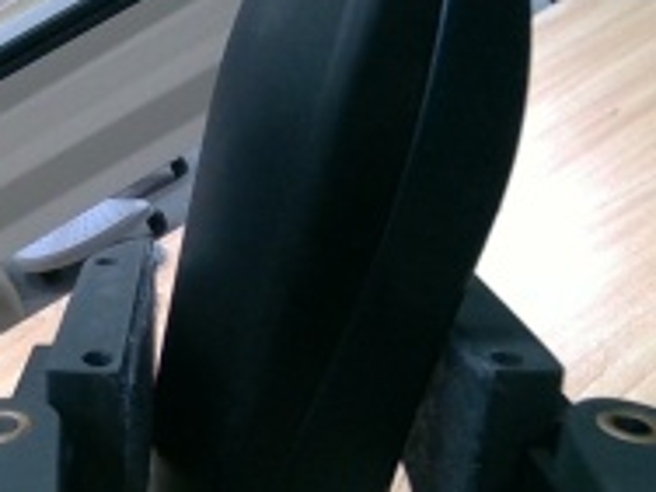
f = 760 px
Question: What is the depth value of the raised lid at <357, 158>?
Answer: It's about 7 centimeters away.

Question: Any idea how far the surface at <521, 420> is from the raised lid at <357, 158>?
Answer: I'd say 3 centimeters.

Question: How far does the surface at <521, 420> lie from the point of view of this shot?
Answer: Its depth is about 8 centimeters.

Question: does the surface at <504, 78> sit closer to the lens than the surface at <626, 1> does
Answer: Yes

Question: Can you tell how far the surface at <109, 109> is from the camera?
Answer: It's about 149 centimeters away.

